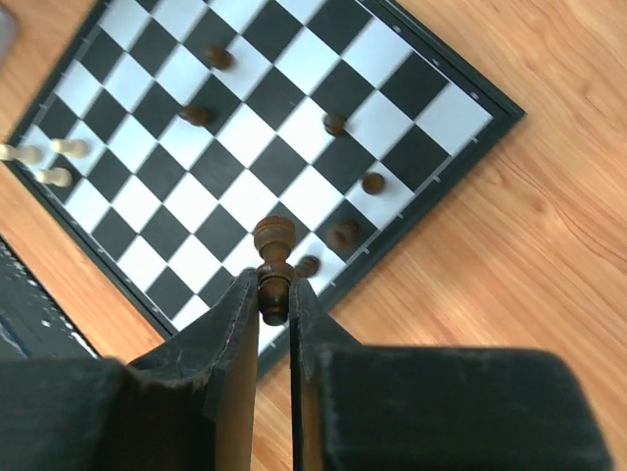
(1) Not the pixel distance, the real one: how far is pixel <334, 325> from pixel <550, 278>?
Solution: 10.6 inches
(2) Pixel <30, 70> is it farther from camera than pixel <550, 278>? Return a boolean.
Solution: true
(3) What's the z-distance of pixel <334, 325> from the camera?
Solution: 3.8 inches
